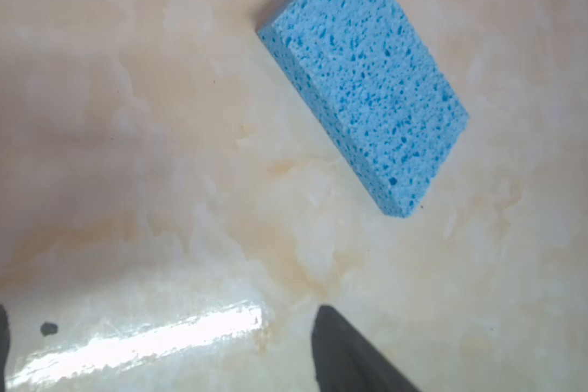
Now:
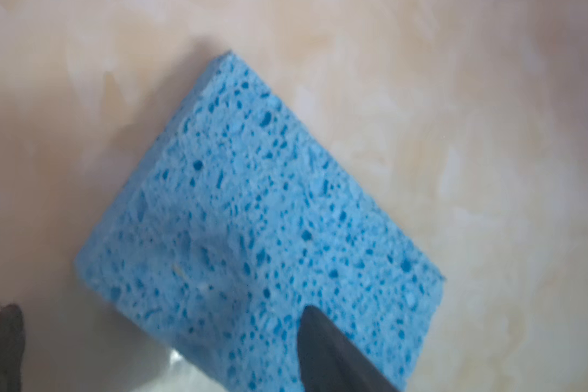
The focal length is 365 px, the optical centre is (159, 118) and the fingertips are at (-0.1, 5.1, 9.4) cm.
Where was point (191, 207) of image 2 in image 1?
[327, 12]
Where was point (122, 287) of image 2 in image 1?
[292, 38]
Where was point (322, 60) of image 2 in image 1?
out of view
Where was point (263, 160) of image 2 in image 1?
[366, 1]
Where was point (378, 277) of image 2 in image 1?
[427, 96]
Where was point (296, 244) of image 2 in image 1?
[381, 55]
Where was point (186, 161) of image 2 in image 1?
out of view
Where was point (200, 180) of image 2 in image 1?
out of view
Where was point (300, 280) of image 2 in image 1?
[381, 76]
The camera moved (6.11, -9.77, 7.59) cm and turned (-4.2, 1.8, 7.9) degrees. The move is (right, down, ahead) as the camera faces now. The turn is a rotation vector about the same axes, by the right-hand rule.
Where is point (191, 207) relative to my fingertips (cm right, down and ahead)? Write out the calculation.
Match in image 1: (327, 12)
Lens distortion: small
Corrected for the turn = (327, 12) rotated by (4.2, -1.8, -7.9) degrees = (299, -38)
Shift in y = -38 − 207 = -245 px
Pixels from centre = -38 − 118 = -156 px
Depth = (focal length × move down − pixels from centre × move ahead) / shift = (365 × (-9.77) − (-156) × 7.59) / (-245) = (-3566.05 − (-1184.04)) / (-245) = -2382.01 / (-245) = 9.7 cm
Right of the camera ≈ 0.9 cm
Down from the camera ≈ 2.2 cm
Offset = (right, down, depth) − fingertips = (0.9, 2.2, 9.7) − (-0.1, 5.1, 9.4) = (1.0, -2.9, 0.3) cm
Between the fingers? no
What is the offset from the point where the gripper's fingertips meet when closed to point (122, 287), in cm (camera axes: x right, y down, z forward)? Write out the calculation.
Match in image 1: (292, 38)
Lens distortion: small
Corrected for the turn = (292, 38) rotated by (4.2, -1.8, -7.9) degrees = (268, -7)
Shift in y = -7 − 287 = -294 px
Pixels from centre = -7 − 118 = -125 px
Depth = (focal length × move down − pixels from centre × move ahead) / shift = (365 × (-9.77) − (-125) × 7.59) / (-294) = (-3566.05 − (-948.75)) / (-294) = -2617.3 / (-294) = 8.9 cm
Right of the camera ≈ -0.9 cm
Down from the camera ≈ 3.9 cm
Offset = (right, down, depth) − fingertips = (-0.9, 3.9, 8.9) − (-0.1, 5.1, 9.4) = (-0.8, -1.2, -0.5) cm
Between the fingers? maybe
